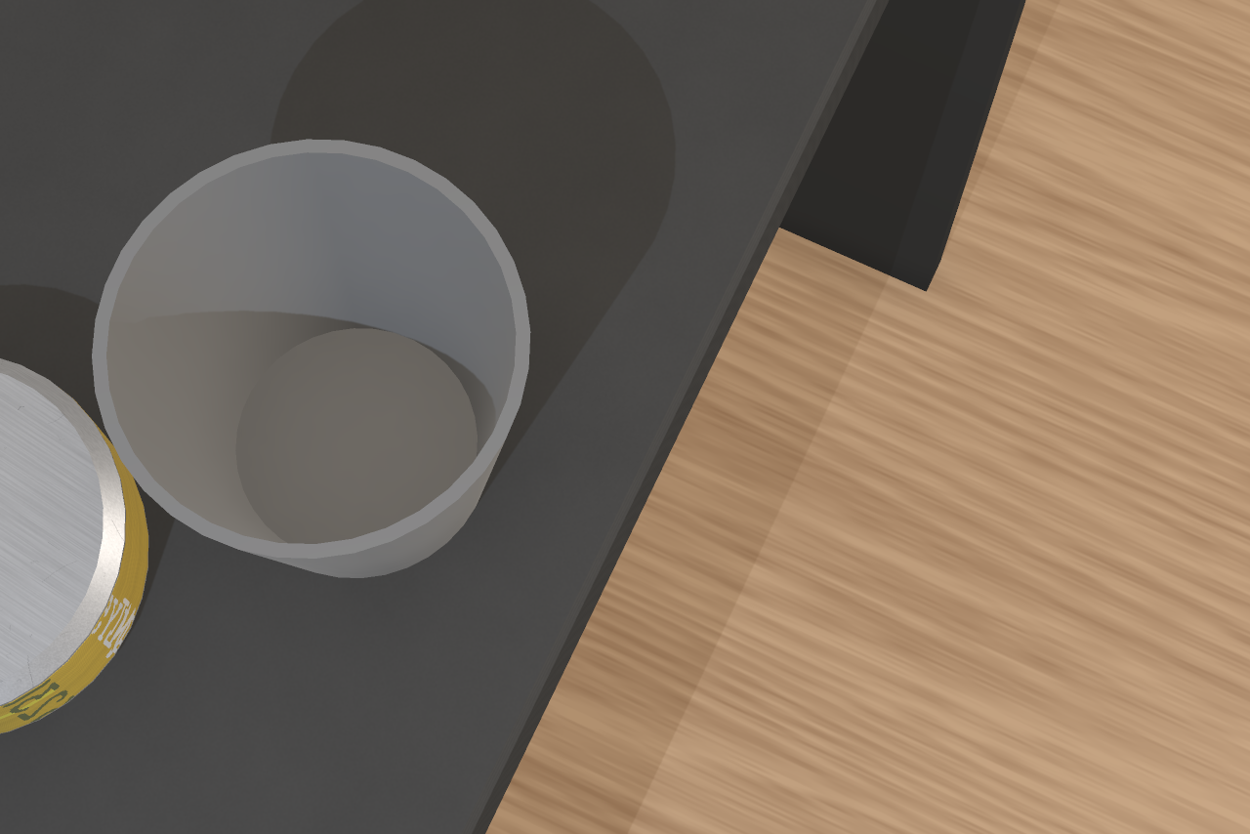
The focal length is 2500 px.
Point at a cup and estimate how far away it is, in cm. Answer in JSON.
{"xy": [314, 355], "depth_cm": 59.6}
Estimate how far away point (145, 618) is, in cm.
58.4
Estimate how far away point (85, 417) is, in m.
0.564
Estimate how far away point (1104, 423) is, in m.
1.408
